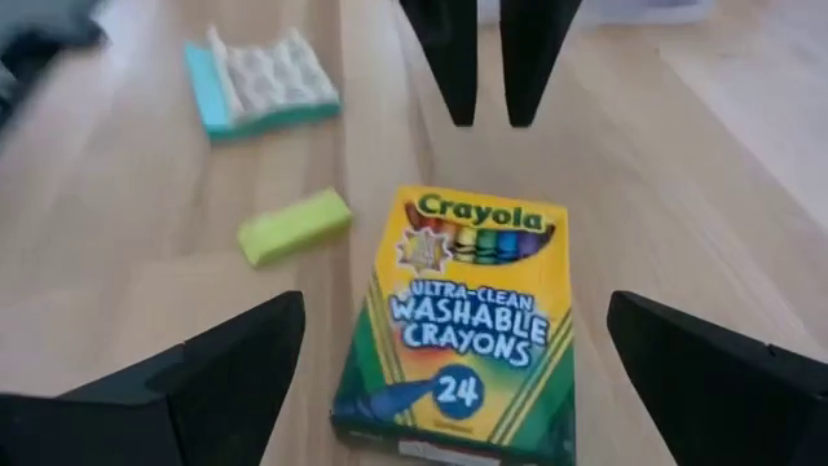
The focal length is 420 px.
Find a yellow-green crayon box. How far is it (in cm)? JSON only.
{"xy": [456, 392], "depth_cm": 12.4}
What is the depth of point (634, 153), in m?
0.24
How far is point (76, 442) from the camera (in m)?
0.04
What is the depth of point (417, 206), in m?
0.17
